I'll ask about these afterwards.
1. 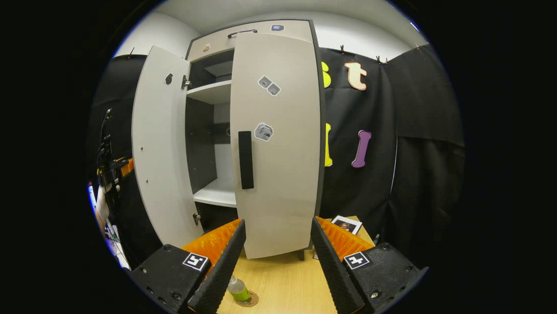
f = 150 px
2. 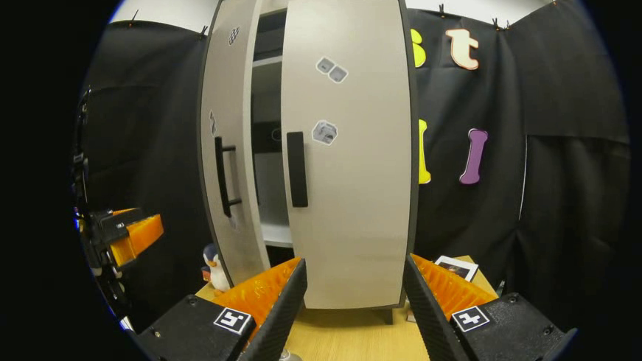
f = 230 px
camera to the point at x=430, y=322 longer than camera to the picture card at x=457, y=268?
nope

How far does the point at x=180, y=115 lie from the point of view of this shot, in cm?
72.6 cm

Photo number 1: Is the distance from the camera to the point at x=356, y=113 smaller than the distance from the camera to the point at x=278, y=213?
nope

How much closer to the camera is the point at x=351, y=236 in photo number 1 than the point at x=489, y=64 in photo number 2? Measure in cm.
63.9 cm

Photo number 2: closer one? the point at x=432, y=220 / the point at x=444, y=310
the point at x=444, y=310

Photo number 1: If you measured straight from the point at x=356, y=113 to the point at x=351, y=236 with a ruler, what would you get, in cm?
107.2 cm

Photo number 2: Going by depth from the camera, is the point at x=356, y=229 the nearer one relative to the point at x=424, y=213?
yep

